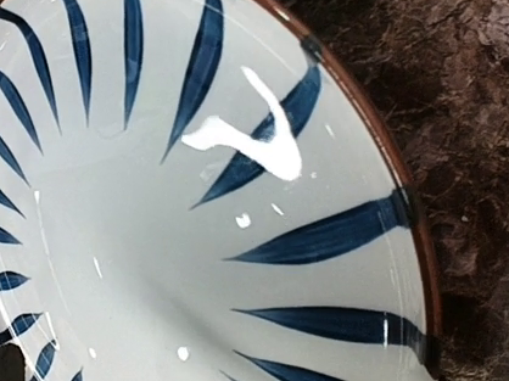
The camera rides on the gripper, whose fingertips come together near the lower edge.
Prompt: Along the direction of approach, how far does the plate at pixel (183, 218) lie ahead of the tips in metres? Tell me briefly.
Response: 0.046 meters more.

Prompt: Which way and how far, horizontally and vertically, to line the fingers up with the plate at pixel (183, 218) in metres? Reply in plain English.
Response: 0.007 meters to the left and 0.018 meters up in the gripper's frame.

